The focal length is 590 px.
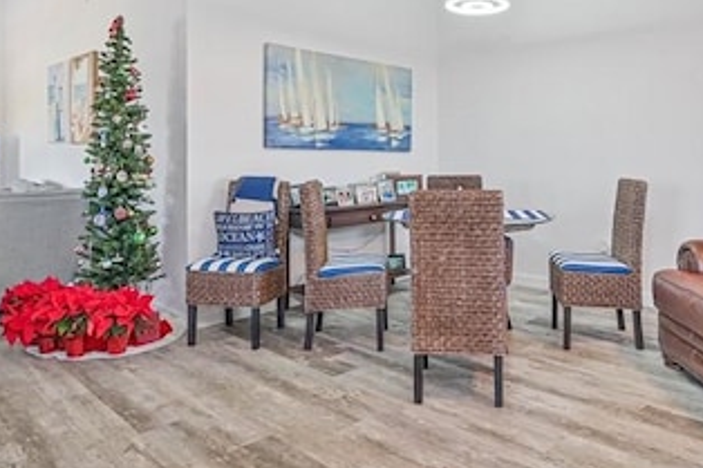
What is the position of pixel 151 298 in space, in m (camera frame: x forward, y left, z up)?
(3.83, 1.18, -0.37)

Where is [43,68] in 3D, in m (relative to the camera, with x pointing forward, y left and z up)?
(6.51, 3.20, 1.79)

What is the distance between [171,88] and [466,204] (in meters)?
2.54

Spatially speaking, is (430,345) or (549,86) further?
(549,86)

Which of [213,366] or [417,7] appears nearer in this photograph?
[213,366]

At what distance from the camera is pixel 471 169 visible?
17.8 feet

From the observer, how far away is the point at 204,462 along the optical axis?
2354 millimetres

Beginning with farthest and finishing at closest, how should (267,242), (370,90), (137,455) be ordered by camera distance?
(370,90) > (267,242) > (137,455)

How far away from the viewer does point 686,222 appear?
4.20 metres

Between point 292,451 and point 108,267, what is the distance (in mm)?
2105

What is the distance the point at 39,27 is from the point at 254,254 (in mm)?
4430

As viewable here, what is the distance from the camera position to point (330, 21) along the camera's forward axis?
4762 mm

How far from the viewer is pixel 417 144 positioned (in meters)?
5.50

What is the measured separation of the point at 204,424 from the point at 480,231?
143cm

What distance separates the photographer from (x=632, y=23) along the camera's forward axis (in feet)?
14.1

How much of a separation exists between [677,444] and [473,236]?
115 cm

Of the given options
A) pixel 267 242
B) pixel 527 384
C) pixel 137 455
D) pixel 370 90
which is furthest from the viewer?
pixel 370 90

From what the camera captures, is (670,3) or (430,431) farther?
(670,3)

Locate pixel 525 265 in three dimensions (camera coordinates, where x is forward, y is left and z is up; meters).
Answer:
(5.20, -1.59, -0.27)

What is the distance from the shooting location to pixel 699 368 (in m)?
2.70

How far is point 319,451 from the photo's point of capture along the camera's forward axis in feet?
7.82

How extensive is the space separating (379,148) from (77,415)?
125 inches

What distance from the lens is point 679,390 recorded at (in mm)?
2778
